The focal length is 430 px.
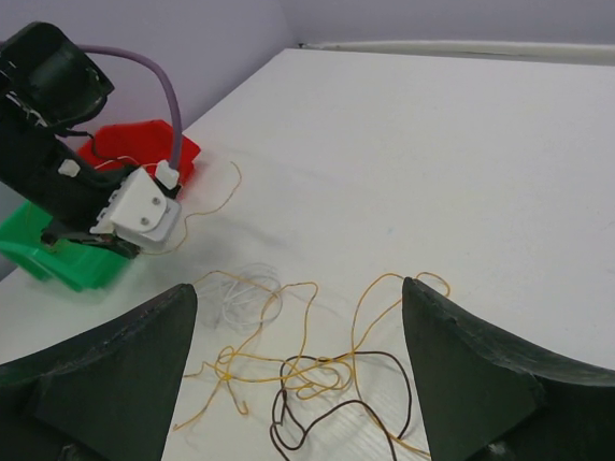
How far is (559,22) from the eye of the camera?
1.577ft

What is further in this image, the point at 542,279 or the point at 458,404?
the point at 542,279

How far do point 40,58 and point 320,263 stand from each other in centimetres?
27.8

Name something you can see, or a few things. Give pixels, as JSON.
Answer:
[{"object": "dark brown wire", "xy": [349, 402]}]

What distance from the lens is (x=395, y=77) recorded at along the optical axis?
0.579 meters

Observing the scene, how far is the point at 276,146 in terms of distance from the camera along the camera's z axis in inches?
22.59

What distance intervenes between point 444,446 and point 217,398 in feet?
0.899

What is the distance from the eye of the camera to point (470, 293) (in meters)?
0.317

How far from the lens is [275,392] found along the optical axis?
0.324m

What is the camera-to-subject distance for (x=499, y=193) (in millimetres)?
372

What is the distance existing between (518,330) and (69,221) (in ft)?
1.219

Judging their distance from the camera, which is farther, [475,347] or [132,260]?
[132,260]

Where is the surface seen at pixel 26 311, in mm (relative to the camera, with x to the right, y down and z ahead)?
(-361, 104, 542)

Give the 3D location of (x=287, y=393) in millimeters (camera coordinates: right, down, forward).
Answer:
(-15, 124, 319)

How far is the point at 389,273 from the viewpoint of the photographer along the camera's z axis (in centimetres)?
35.9

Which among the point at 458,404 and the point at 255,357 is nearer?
the point at 458,404

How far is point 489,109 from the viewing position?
0.456 metres

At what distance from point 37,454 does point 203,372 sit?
316mm
